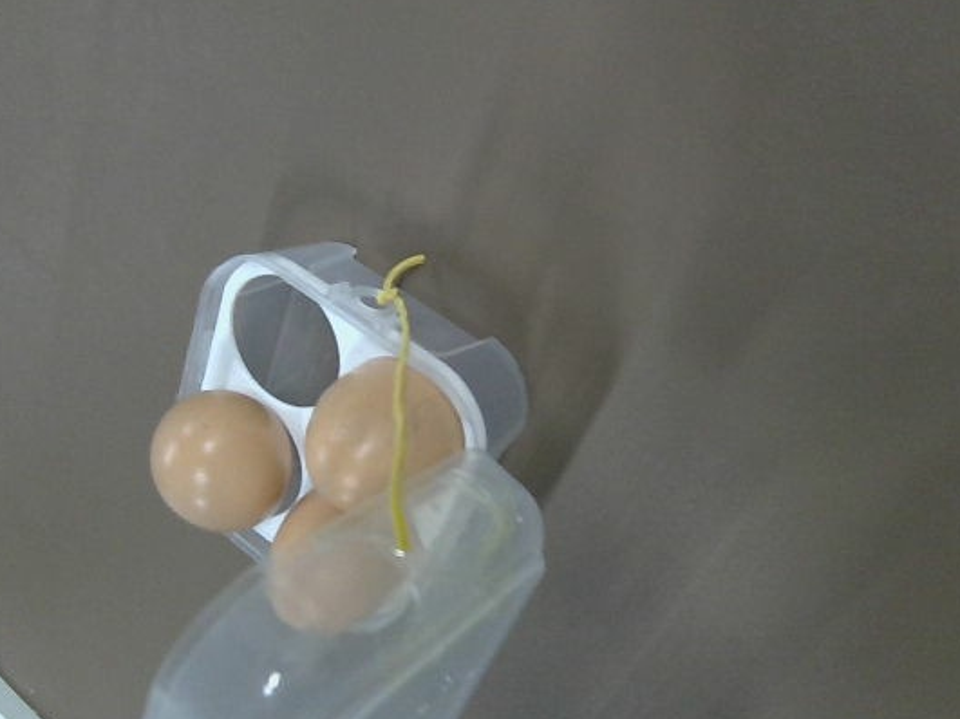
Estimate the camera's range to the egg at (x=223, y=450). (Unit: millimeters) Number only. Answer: 247
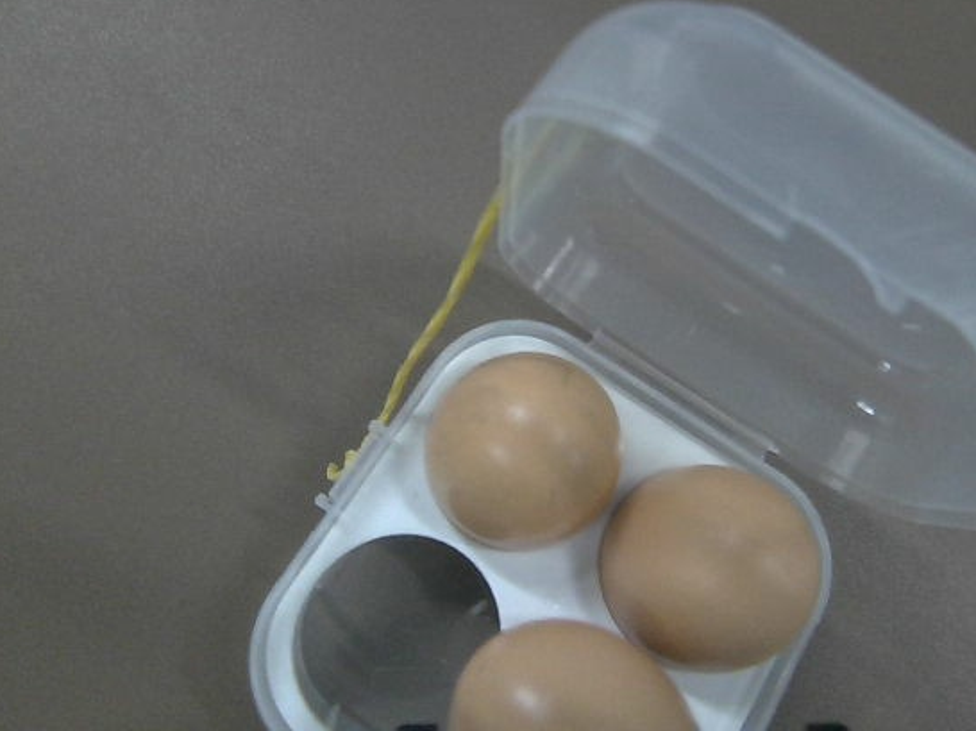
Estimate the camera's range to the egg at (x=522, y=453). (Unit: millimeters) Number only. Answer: 160
